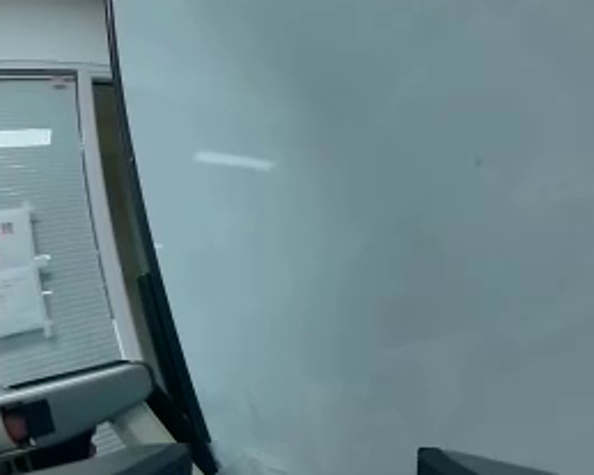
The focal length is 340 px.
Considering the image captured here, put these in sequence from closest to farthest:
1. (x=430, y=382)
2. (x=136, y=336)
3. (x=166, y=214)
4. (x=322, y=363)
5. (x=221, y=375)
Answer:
1. (x=430, y=382)
2. (x=322, y=363)
3. (x=221, y=375)
4. (x=166, y=214)
5. (x=136, y=336)

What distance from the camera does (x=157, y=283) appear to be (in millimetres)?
318

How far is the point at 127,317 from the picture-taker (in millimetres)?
1224

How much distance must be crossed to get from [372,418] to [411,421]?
0.076ft

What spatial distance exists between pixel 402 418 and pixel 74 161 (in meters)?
1.560

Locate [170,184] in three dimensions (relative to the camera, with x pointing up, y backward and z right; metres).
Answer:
(0.046, -0.287, -0.107)

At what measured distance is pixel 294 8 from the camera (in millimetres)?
181

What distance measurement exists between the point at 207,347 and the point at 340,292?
148 millimetres

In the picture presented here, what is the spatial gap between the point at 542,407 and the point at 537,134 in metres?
0.102

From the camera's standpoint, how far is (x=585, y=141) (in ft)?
0.317

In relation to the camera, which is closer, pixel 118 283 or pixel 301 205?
pixel 301 205

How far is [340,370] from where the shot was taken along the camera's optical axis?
0.575 feet

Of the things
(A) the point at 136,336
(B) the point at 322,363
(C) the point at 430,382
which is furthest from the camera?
(A) the point at 136,336

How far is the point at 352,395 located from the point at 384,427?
0.079 feet

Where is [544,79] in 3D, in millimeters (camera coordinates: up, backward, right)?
(59, -104, 86)

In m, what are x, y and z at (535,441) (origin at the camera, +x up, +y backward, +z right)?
(-0.079, -0.107, 0.097)

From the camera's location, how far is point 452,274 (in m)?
0.133

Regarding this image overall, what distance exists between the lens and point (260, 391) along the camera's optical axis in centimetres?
22.4

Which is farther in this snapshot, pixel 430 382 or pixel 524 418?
pixel 430 382

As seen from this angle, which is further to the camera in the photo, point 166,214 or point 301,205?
point 166,214

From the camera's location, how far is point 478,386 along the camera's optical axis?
12.5 centimetres

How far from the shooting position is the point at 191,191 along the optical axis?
0.264m

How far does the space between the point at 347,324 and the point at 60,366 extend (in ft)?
4.151
